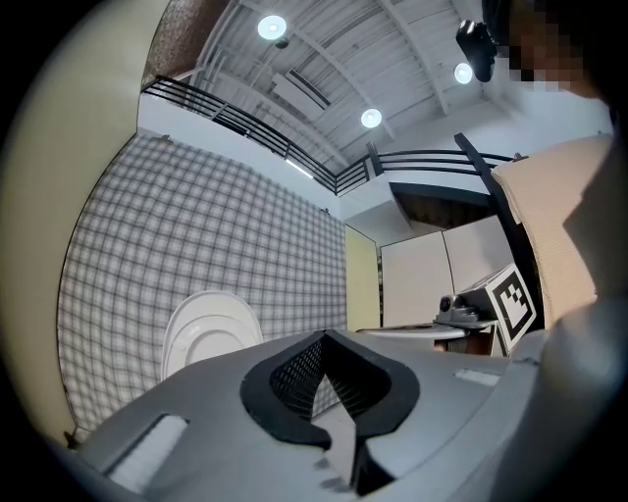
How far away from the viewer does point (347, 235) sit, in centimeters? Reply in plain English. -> Point (347, 235) has a depth from the camera of 152.4 centimeters.
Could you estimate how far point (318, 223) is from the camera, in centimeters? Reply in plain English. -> Point (318, 223) has a depth from the camera of 124.1 centimeters.
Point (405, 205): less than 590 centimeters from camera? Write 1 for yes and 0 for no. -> 1
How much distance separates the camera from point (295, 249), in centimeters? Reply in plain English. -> Point (295, 249) is at a depth of 100.6 centimeters.
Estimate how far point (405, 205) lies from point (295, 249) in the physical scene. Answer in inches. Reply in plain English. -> The 3D distance between point (295, 249) and point (405, 205) comes to 98.6 inches.
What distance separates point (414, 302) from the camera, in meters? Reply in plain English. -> From where the picture was taken, point (414, 302) is about 1.498 meters away.
